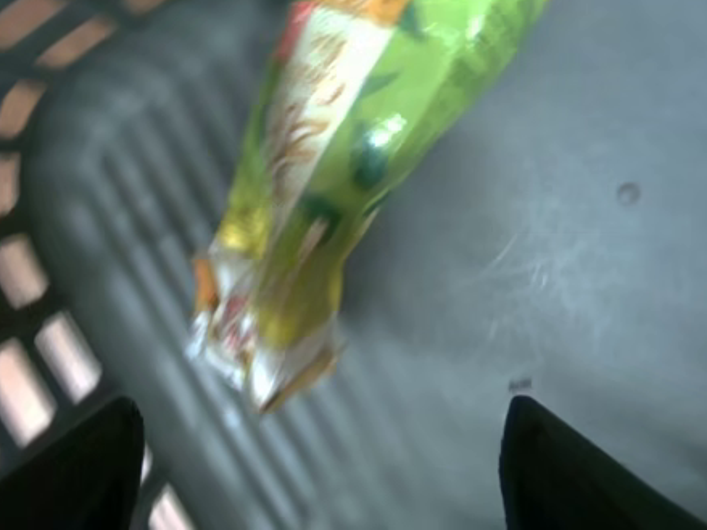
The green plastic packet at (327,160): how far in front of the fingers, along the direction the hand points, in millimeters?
35
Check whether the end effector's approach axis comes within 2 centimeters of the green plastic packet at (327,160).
no
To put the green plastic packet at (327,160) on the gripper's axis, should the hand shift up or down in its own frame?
up
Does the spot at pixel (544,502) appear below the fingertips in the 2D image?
yes
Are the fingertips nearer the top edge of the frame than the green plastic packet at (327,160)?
no
